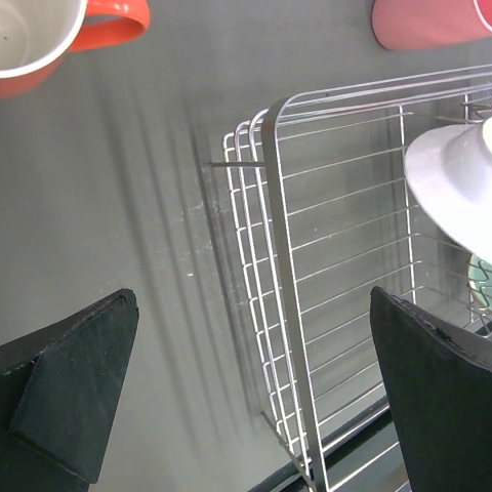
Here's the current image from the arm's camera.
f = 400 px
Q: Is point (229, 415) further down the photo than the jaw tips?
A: Yes.
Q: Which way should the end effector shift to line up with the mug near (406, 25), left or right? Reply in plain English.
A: In this image, the mug near (406, 25) sits on the gripper's right.
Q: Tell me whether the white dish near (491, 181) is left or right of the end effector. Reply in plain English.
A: For alignment with the white dish near (491, 181), the direction of travel is right.
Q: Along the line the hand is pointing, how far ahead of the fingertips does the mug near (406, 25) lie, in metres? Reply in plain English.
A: Along the gripper's pointing direction, the mug near (406, 25) lies ahead of the fingertips by 0.293 metres.
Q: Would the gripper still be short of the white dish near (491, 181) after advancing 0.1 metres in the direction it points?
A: Yes.
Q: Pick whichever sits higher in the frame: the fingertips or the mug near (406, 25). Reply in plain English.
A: In the frame, the mug near (406, 25) appears higher than the fingertips.
